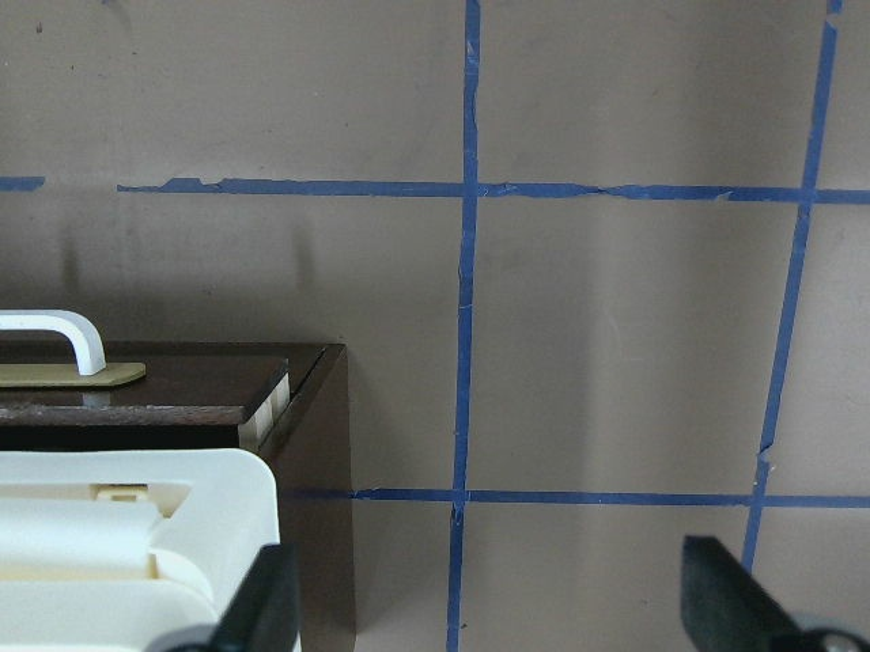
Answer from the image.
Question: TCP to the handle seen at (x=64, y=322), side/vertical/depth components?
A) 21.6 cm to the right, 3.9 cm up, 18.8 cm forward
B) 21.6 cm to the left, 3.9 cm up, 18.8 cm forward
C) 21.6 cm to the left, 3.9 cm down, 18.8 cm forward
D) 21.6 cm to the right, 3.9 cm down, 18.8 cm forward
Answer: B

